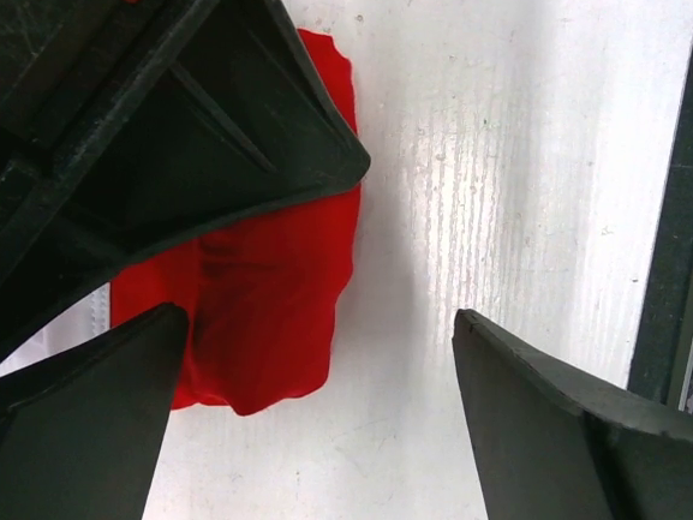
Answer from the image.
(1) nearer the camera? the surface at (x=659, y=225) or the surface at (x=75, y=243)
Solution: In this photo, of the surface at (x=659, y=225) and the surface at (x=75, y=243), the one closer to the camera is the surface at (x=75, y=243).
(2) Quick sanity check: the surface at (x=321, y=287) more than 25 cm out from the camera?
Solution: no
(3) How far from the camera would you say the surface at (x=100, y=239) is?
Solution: The surface at (x=100, y=239) lies at roughly 9.9 cm from the camera.
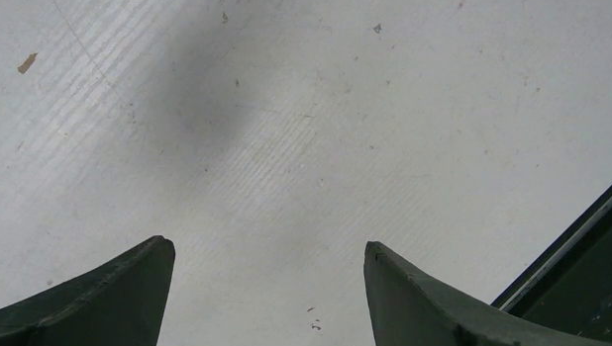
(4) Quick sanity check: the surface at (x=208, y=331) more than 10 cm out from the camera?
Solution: yes
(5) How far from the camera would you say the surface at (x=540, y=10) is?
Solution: The surface at (x=540, y=10) lies at roughly 27.7 cm from the camera.
